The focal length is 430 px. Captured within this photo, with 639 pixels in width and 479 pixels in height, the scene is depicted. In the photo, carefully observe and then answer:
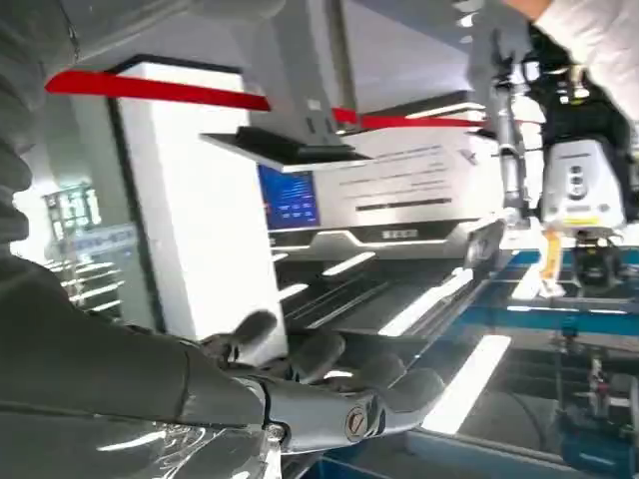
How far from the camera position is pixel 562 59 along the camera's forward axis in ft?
5.470

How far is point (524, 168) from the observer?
6.225ft

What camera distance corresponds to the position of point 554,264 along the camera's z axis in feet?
5.805

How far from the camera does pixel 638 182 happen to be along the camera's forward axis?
1657 millimetres

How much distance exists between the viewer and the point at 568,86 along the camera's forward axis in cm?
166.4
